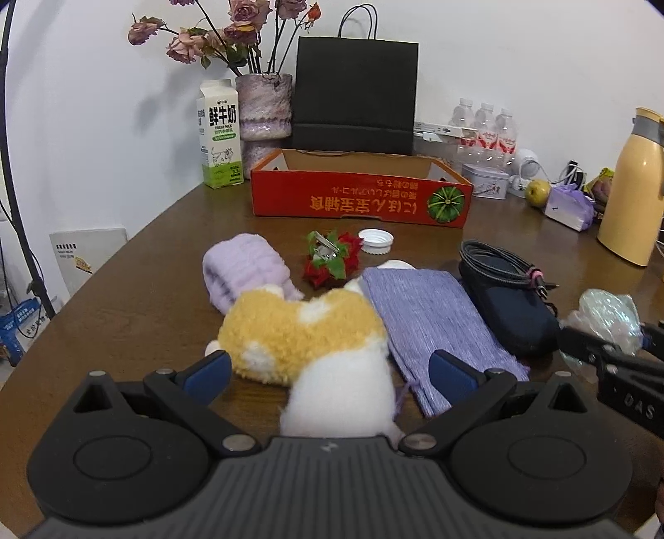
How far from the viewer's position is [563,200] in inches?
20.16

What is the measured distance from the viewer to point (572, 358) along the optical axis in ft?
0.53

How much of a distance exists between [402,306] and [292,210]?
25.9cm

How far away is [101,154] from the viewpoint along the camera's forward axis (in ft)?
2.26

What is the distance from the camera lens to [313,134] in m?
0.60

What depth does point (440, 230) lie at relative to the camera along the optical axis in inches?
17.00

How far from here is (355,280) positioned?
27.2 centimetres

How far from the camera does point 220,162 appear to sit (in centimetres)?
57.7

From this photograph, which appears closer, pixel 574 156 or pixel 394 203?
pixel 394 203

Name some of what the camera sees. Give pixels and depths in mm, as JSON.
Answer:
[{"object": "dark blue pouch", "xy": [511, 315], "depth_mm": 219}, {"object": "purple woven bag", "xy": [432, 319], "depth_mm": 233}, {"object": "white bottle cap", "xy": [376, 241], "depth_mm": 349}, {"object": "red cardboard tray", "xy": [361, 203], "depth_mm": 432}, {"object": "red fabric flower", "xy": [330, 259], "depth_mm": 277}, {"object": "yellow-and-white plush toy", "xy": [307, 344], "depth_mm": 161}]

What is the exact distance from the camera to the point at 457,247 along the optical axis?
388mm

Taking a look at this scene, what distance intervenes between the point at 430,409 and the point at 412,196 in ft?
1.06

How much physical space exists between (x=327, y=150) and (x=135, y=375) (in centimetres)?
56.1

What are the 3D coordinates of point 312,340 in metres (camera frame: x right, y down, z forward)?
(-0.010, 0.034, 0.161)

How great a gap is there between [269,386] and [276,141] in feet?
1.82

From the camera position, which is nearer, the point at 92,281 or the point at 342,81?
the point at 92,281

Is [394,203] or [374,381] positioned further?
[394,203]

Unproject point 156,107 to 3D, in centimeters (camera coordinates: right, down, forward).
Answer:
(-46.4, -45.1, 64.0)
